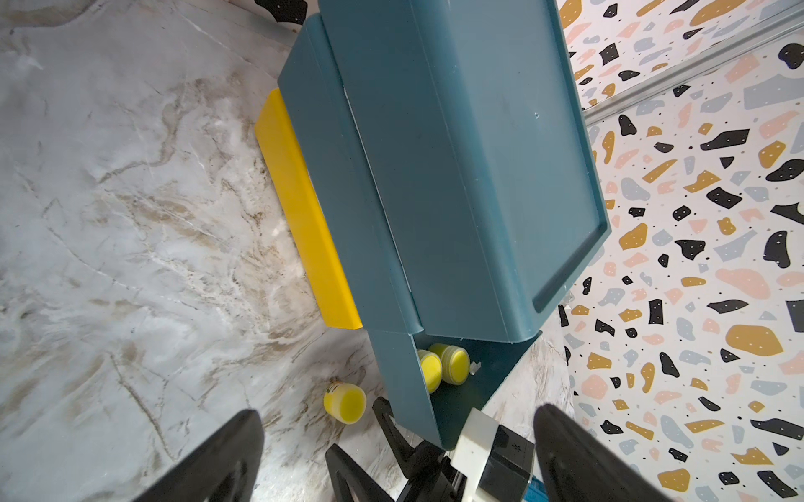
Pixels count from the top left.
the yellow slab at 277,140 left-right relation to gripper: left
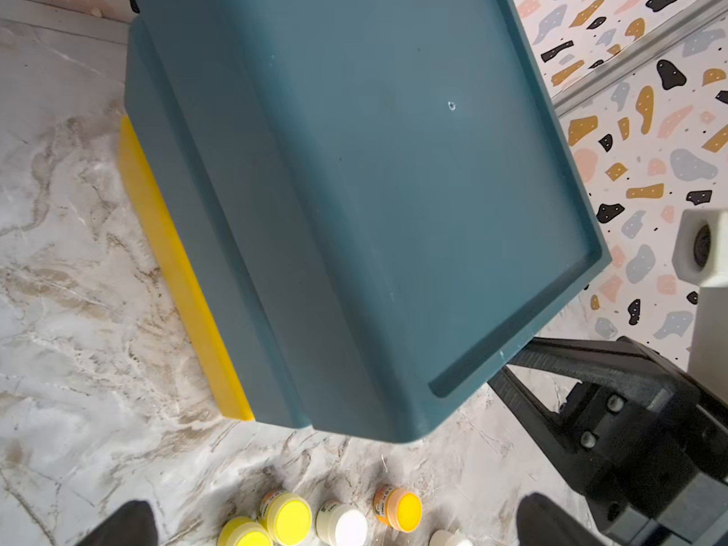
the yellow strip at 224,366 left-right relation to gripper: left
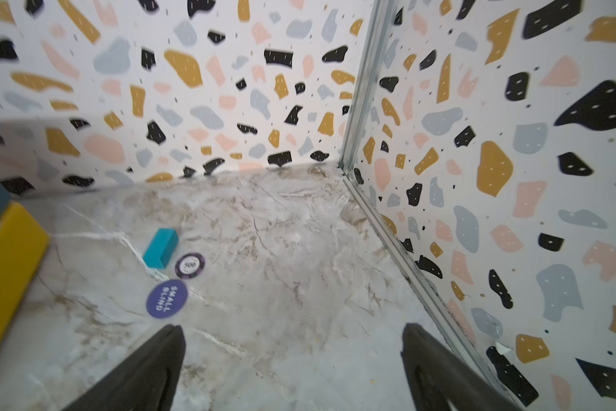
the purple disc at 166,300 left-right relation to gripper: left
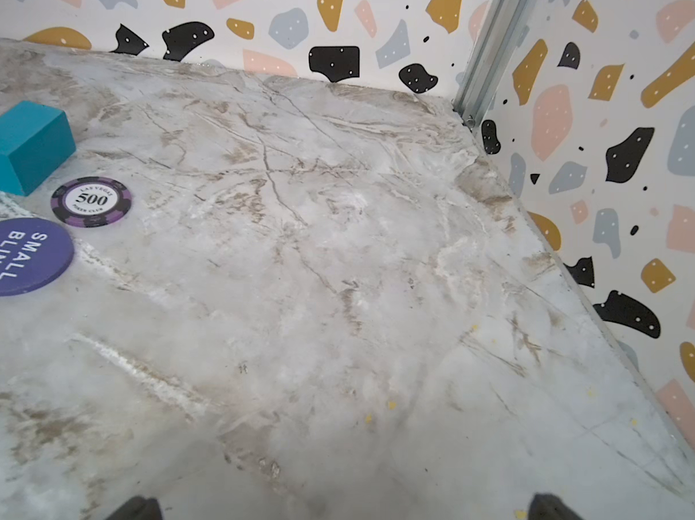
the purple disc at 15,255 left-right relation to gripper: left
